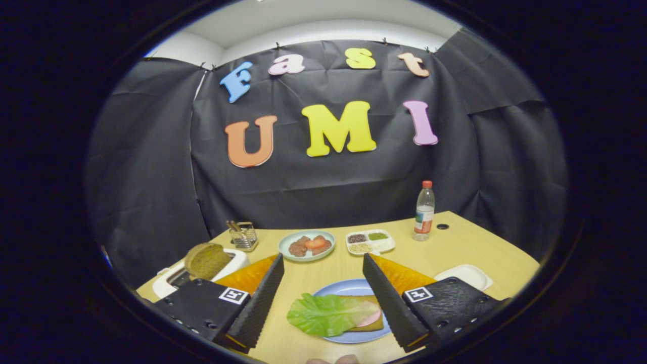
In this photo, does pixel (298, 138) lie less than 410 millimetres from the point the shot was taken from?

No

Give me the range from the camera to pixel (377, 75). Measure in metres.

0.716 metres

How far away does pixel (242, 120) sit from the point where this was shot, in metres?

0.780 metres

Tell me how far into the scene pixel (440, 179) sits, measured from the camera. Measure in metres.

0.790 metres

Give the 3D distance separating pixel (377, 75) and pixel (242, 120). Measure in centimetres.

86.1 centimetres

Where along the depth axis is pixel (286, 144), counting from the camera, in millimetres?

812 millimetres

